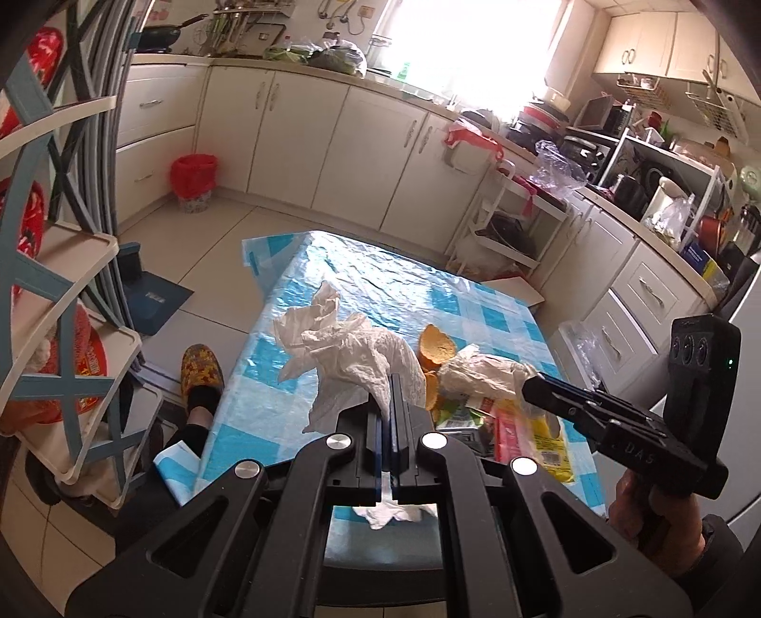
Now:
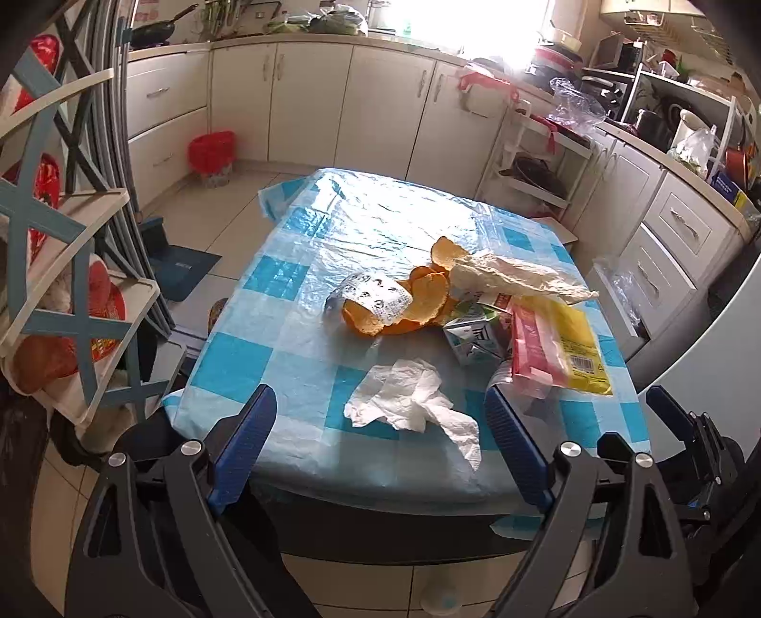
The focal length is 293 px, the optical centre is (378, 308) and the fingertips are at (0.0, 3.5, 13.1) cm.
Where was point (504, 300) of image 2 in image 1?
[489, 404]
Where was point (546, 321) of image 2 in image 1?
[522, 421]
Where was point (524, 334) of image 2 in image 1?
[505, 439]
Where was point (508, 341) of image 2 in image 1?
[490, 440]
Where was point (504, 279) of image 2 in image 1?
[490, 385]
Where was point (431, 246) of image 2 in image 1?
[419, 334]
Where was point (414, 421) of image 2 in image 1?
[412, 513]
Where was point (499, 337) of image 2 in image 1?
[483, 439]
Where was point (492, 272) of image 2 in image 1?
[481, 379]
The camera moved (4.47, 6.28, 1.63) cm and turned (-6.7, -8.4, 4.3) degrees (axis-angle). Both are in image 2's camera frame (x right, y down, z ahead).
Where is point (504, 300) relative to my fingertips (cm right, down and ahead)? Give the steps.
Match in image 1: (489, 404)
Lens distortion: too large to triangulate
Depth ≈ 24.5 cm
Right of the camera ≈ 11.3 cm
Down from the camera ≈ -0.7 cm
Offset = (right, down, depth) - fingertips = (11.3, -0.7, 24.5) - (0.0, 3.5, 13.1) = (11.3, -4.2, 11.4) cm
Between the fingers? no
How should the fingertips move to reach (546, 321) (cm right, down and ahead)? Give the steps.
Match in image 1: (522, 421)
Lens distortion: too large to triangulate
Depth ≈ 22.6 cm
Right of the camera ≈ 14.7 cm
Down from the camera ≈ 1.1 cm
Offset = (right, down, depth) - fingertips = (14.7, 1.1, 22.6) - (0.0, 3.5, 13.1) = (14.7, -2.4, 9.5) cm
Between the fingers? no
